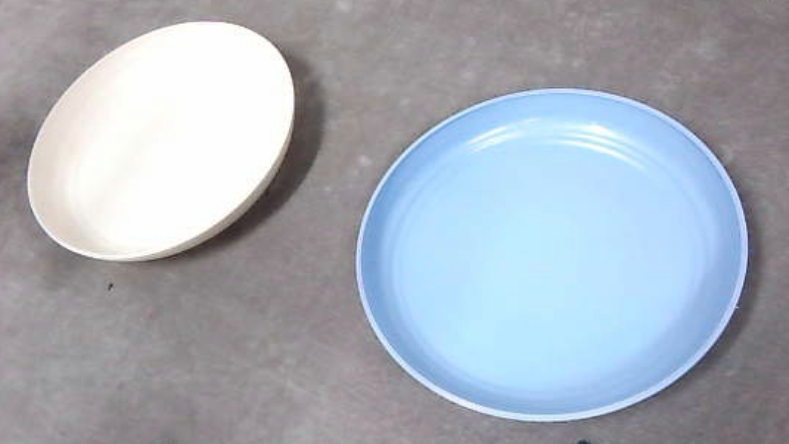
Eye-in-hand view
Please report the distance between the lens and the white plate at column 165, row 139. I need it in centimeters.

Approximately 47.8 cm.

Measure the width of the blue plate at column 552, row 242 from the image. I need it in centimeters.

Looks like 19.7 cm.

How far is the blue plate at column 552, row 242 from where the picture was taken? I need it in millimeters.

Approximately 374 mm.

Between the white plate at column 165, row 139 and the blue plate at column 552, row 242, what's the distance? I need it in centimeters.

I get 28.3 cm.

